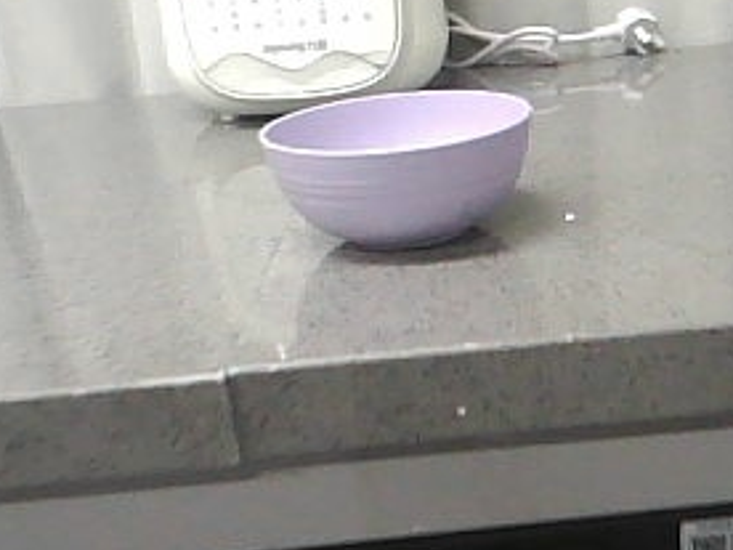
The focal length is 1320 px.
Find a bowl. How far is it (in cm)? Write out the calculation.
Position in the image: (397, 168)
Opposite edges: (277, 180), (521, 161)
Span in the image = sqrt((521 - 277)**2 + (180 - 161)**2) = 245 px
Physical span ~ 11.5 cm
Depth = focal length * physical span / span in the image = 1320 * 11.5 / 245 = 62.0 cm
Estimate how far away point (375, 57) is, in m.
0.921
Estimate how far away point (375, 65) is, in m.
0.924
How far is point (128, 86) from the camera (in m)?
1.123
